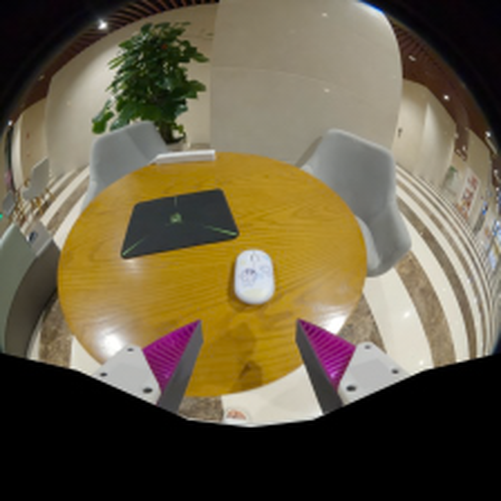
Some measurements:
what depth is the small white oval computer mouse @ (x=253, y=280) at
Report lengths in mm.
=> 282
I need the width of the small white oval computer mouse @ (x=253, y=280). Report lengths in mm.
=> 57
